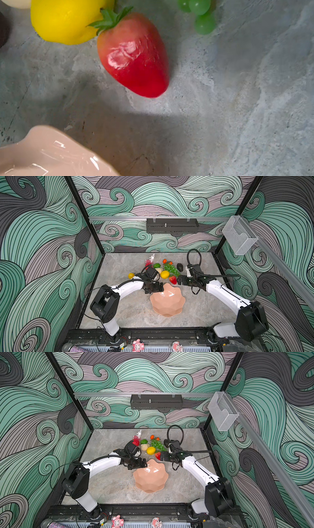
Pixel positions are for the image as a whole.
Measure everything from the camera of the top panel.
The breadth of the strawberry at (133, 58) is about 6 cm.
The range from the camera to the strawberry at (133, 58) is 19 cm.
